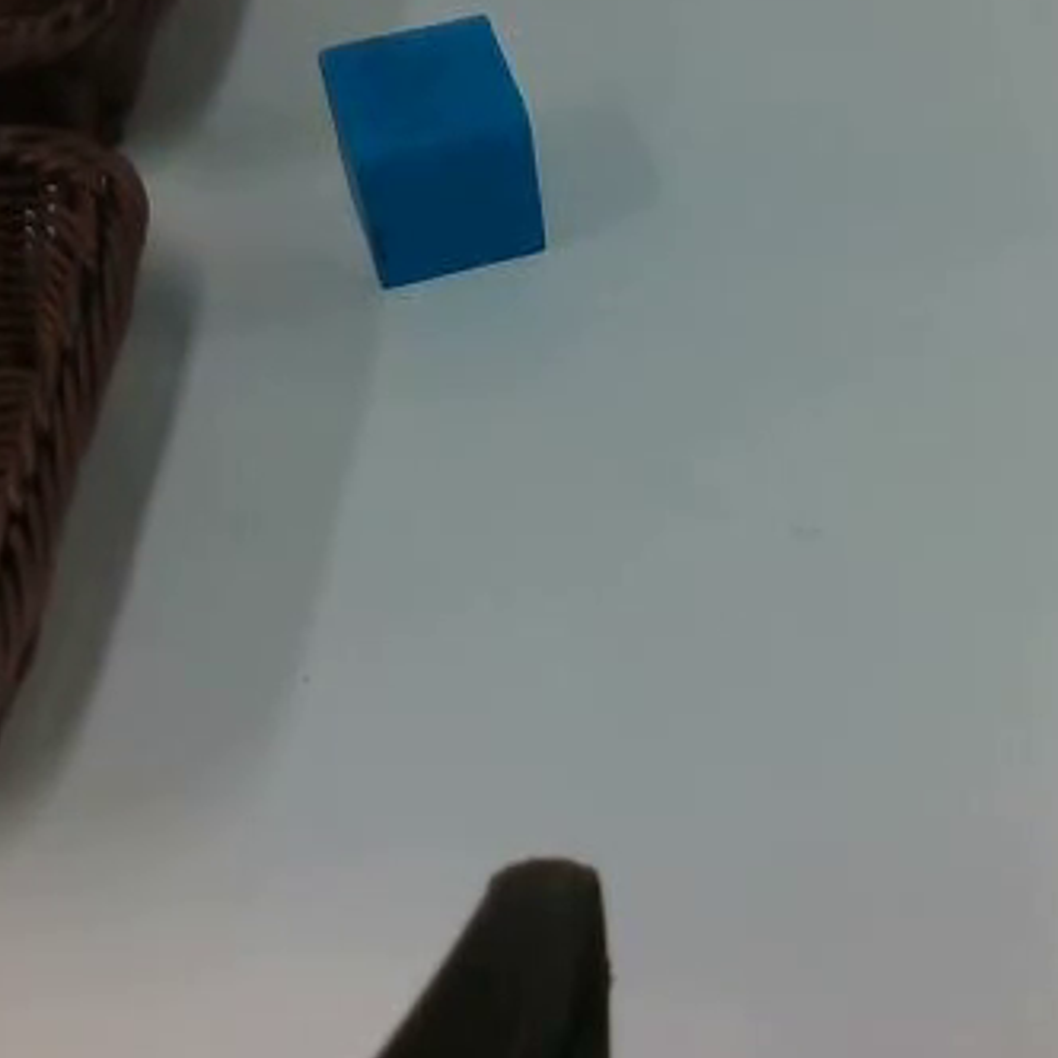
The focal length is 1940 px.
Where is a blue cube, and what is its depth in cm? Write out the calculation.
Pixel: (428, 106)
Edges: (408, 28), (467, 267)
Apparent span = √((467 - 408)² + (267 - 28)²) = 246 px
True span ≈ 6.8 cm
Depth = focal length × true span / apparent span = 1940 × 6.8 / 246 = 53.6 cm
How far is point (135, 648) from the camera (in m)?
0.471
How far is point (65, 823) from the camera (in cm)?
44.0
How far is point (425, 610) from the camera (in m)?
0.475
